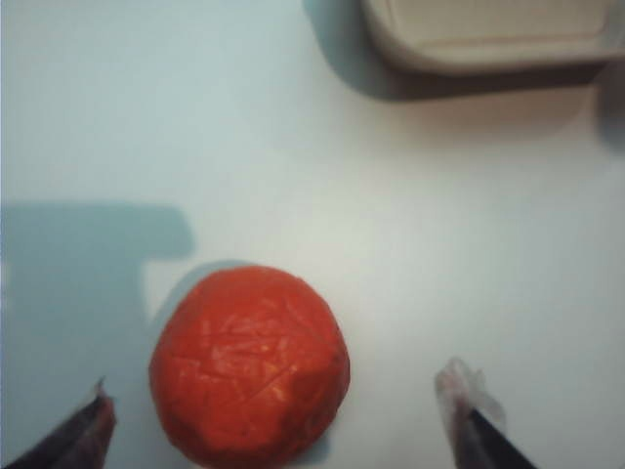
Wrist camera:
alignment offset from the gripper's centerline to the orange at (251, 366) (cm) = left by 1, down by 2
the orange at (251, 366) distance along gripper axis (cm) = 3
